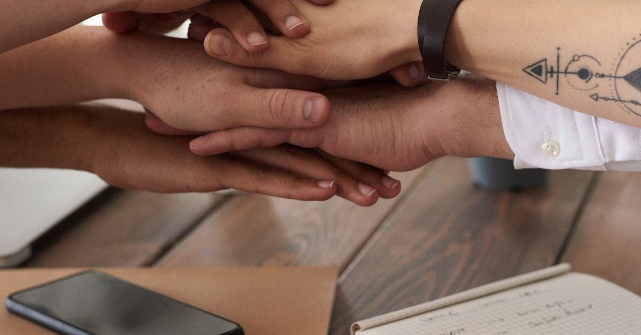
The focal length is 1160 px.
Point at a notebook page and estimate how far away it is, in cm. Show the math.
Position in the image: (463, 296)
Opposite edges: (352, 328), (569, 267)
Span in the image = √((569 - 352)² + (328 - 267)²) = 225 px
True span ≈ 16.5 cm
Distance = focal length · true span / span in the image = 1160 · 16.5 / 225 = 85.1 cm
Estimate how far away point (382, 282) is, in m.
0.948
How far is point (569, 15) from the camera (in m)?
0.806
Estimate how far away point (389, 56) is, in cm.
88.4
